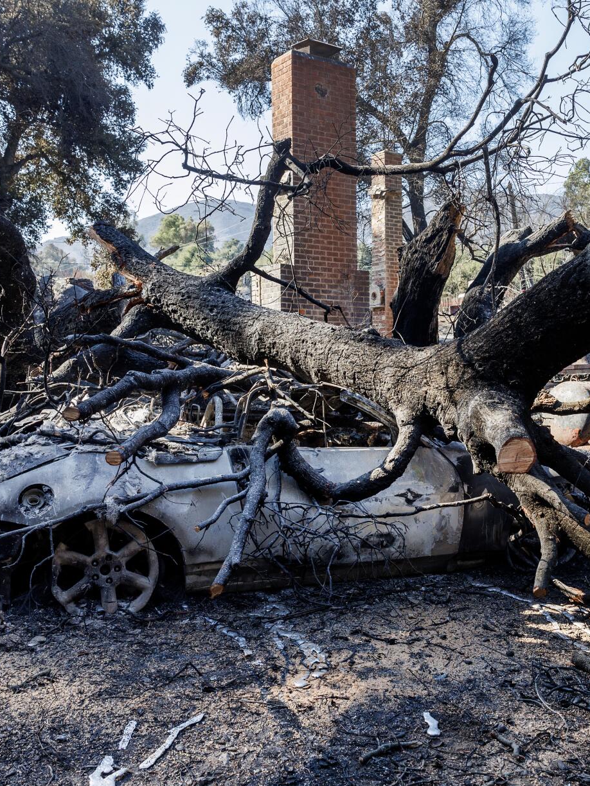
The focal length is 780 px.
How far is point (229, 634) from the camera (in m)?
4.387
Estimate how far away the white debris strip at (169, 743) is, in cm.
322.9
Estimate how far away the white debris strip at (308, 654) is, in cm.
412.1
